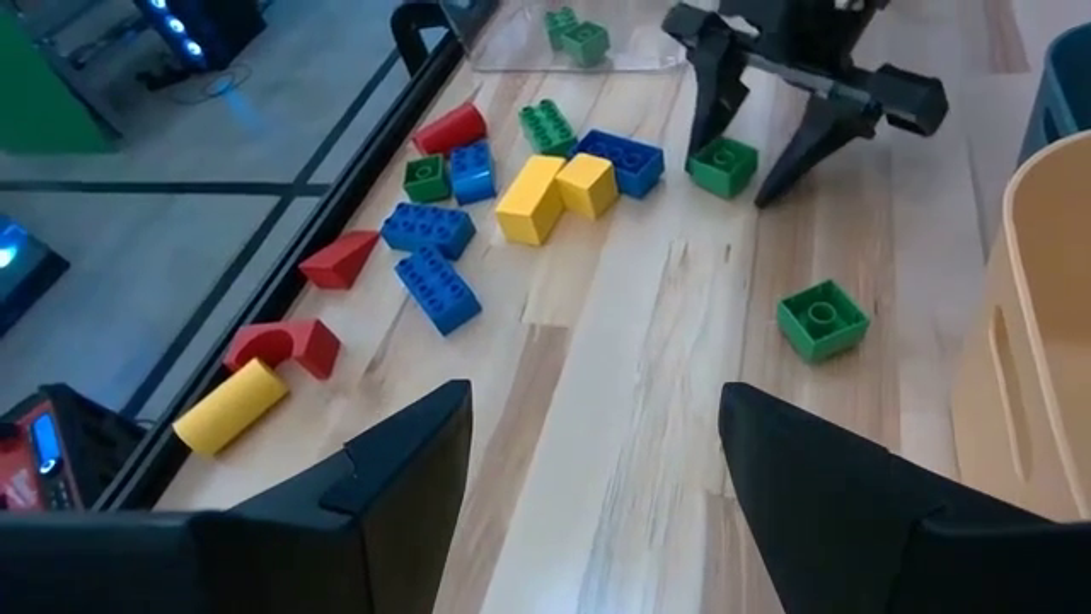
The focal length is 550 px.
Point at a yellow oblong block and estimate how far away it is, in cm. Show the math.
Location: (217, 418)
Edge pixels: (215, 390), (245, 427)
Apparent size = √((245 - 215)² + (427 - 390)²) = 48 px
Actual size ≈ 2.9 cm
Distance = focal length × actual size / apparent size = 550 × 2.9 / 48 = 33.2 cm
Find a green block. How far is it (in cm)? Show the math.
Location: (824, 323)
Edge pixels: (787, 338), (854, 304)
Apparent size = √((854 - 787)² + (338 - 304)²) = 75 px
Actual size ≈ 3.7 cm
Distance = focal length × actual size / apparent size = 550 × 3.7 / 75 = 27.1 cm
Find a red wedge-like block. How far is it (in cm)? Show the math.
Location: (331, 266)
Edge pixels: (314, 282), (378, 239)
Apparent size = √((378 - 314)² + (282 - 239)²) = 77 px
Actual size ≈ 5.8 cm
Distance = focal length × actual size / apparent size = 550 × 5.8 / 77 = 41.4 cm
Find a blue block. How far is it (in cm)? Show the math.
Location: (445, 297)
Edge pixels: (418, 303), (457, 273)
Apparent size = √((457 - 418)² + (303 - 273)²) = 49 px
Actual size ≈ 3.2 cm
Distance = focal length × actual size / apparent size = 550 × 3.2 / 49 = 35.9 cm
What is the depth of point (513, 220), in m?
0.381
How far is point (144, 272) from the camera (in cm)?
204.0
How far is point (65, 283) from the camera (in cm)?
212.2
